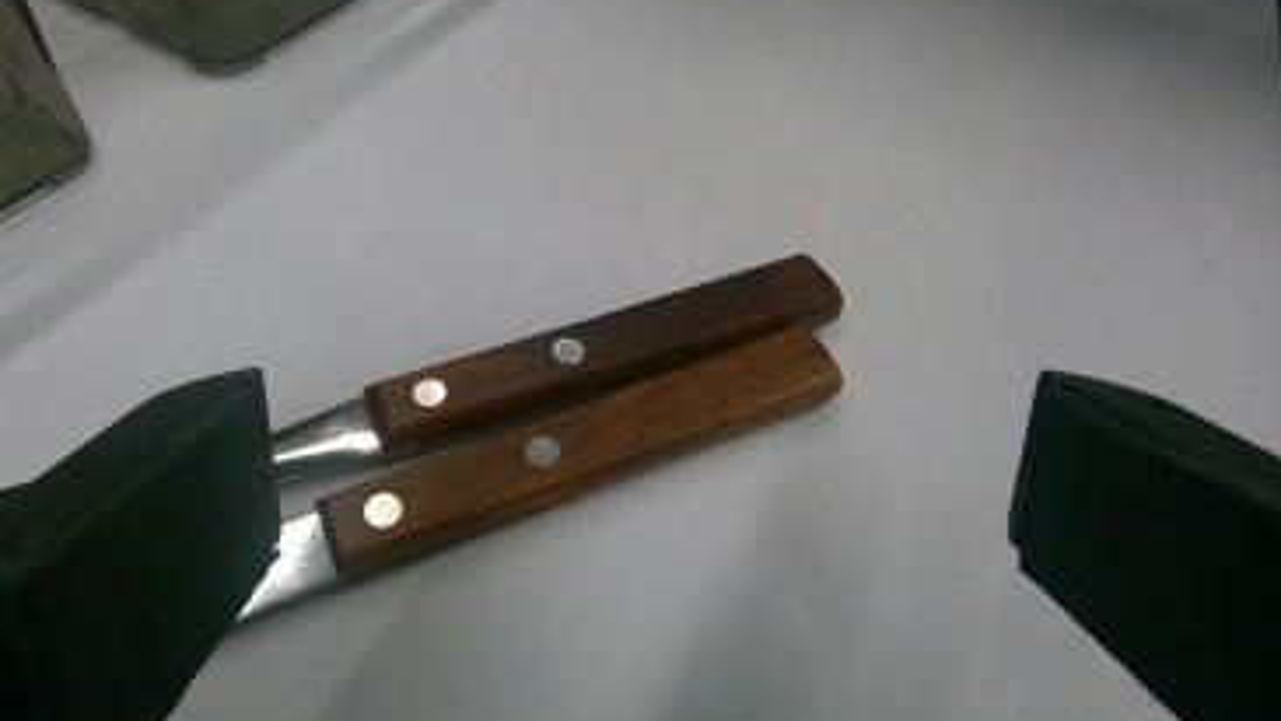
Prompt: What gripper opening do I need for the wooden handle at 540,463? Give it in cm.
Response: 1.4 cm

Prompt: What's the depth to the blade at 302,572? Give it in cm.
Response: 11.9 cm

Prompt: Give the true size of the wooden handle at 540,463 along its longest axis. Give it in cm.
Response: 9.8 cm

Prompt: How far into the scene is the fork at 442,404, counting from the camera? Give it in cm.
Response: 13.4 cm

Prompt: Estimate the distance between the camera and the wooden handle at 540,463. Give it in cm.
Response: 13.0 cm

